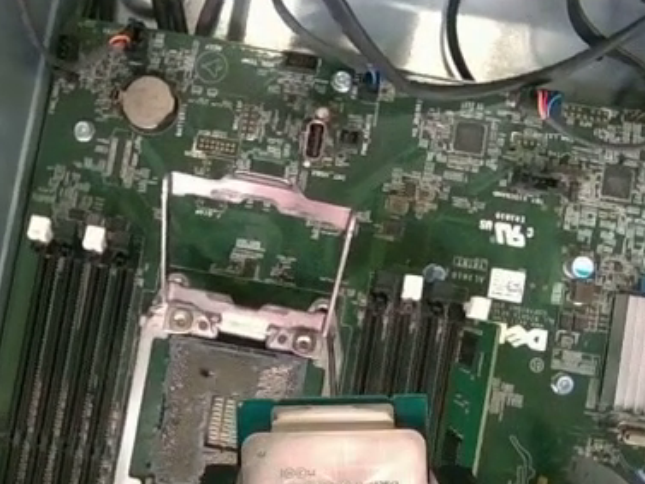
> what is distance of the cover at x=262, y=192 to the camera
Along the camera's viewing axis, the cover at x=262, y=192 is 257 millimeters out.
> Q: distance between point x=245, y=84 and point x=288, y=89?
The vector from point x=245, y=84 to point x=288, y=89 has a length of 17 millimeters.
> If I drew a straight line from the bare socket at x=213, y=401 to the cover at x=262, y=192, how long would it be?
As the crow flies, the bare socket at x=213, y=401 to the cover at x=262, y=192 is 80 millimeters.
